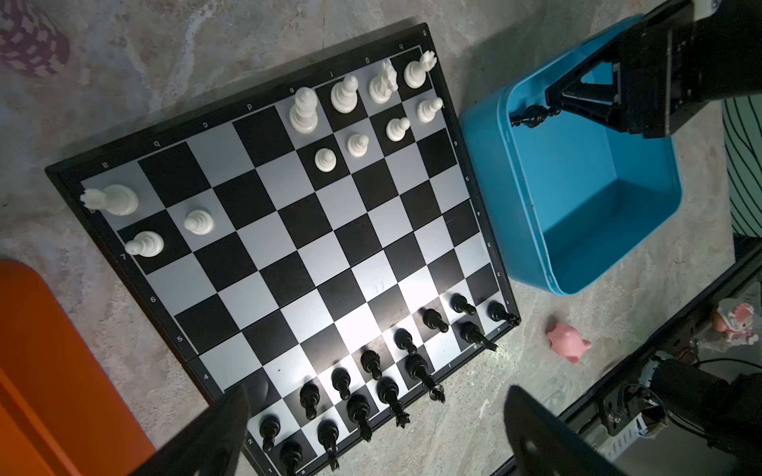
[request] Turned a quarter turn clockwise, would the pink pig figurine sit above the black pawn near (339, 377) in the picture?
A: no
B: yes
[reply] A
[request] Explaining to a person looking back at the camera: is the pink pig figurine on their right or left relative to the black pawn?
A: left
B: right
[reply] A
